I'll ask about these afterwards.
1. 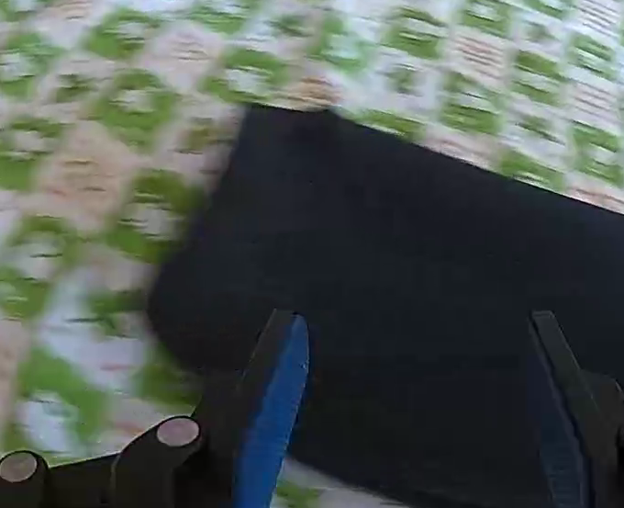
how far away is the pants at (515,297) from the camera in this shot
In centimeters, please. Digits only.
22.2
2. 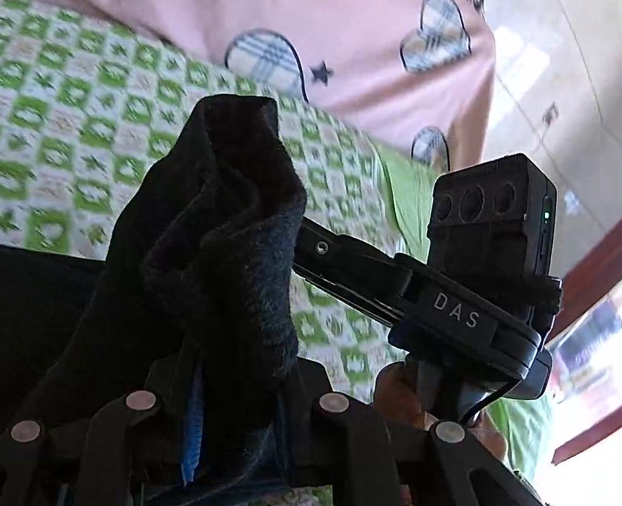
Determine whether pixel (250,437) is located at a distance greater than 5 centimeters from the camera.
Yes
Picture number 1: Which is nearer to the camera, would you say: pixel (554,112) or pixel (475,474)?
pixel (475,474)
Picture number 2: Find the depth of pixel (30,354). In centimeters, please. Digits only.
18.2
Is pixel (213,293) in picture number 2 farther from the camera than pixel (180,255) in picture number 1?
No
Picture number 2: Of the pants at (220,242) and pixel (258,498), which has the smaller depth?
pants at (220,242)
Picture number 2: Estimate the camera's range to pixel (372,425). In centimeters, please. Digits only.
7.7
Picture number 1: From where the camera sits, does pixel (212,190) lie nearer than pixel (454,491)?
No
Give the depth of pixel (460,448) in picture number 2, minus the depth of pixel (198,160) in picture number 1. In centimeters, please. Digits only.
-18.1
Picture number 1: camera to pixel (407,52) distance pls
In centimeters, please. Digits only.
31.6
